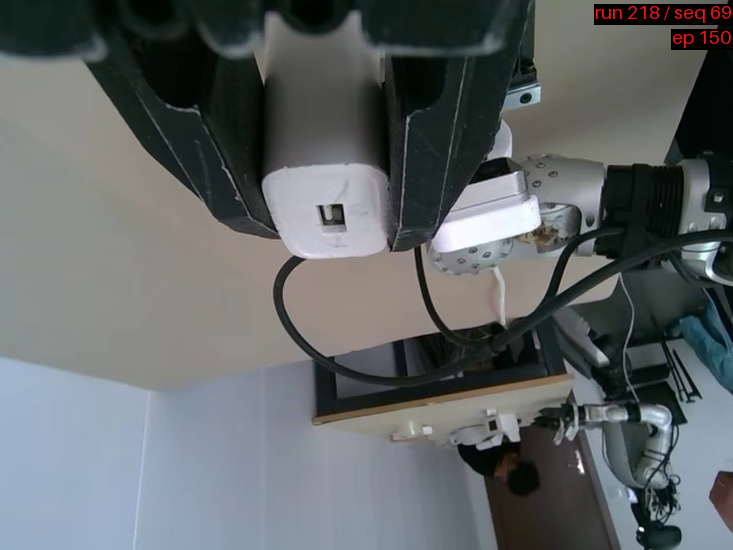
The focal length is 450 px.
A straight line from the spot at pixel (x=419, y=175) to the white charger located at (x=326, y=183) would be 1.8 centimeters long.
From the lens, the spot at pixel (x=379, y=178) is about 7.7 centimeters away.
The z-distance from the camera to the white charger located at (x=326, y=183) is 7.7 centimeters.
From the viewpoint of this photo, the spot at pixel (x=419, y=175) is 6.7 centimeters away.
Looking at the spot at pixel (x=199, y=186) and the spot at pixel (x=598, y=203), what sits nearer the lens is the spot at pixel (x=199, y=186).
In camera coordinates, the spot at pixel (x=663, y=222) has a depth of 25.8 centimeters.
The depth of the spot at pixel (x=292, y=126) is 7.6 centimeters.
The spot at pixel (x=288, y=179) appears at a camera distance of 7.5 centimeters.
